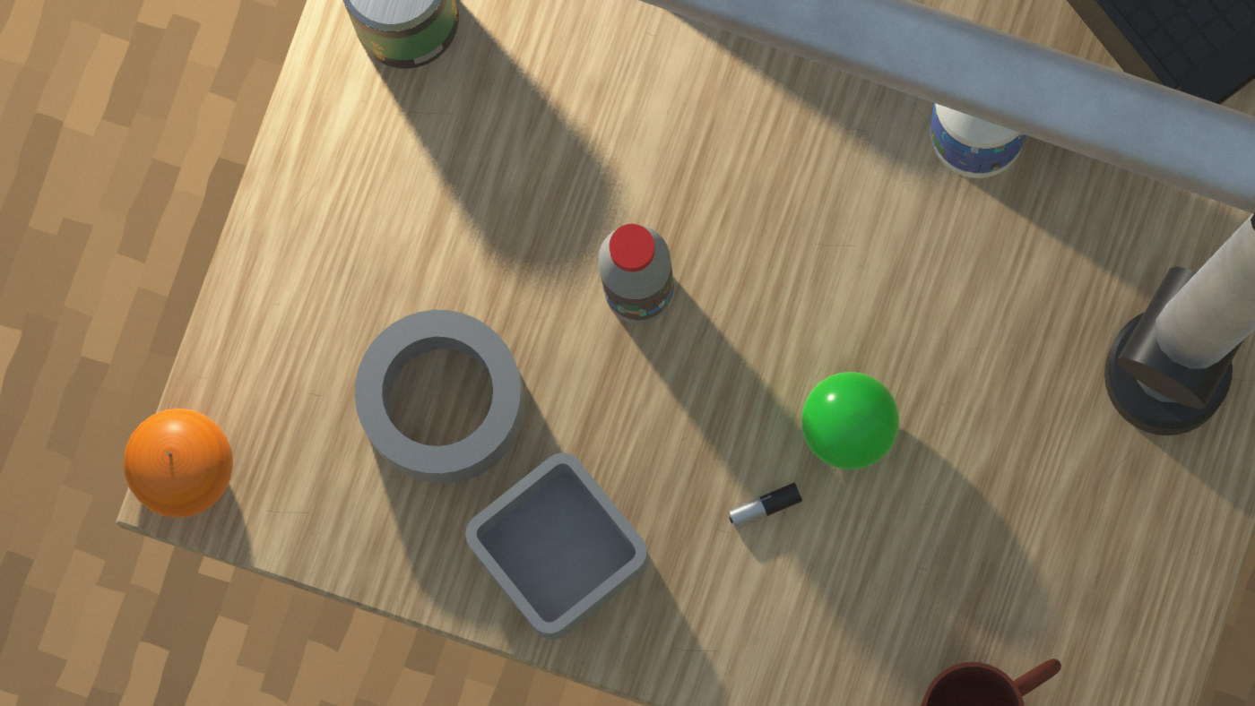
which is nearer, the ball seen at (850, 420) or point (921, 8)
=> point (921, 8)
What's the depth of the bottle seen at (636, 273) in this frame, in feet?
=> 8.5 ft
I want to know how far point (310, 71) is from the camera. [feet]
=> 9.1 ft
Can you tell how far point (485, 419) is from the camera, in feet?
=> 8.8 ft
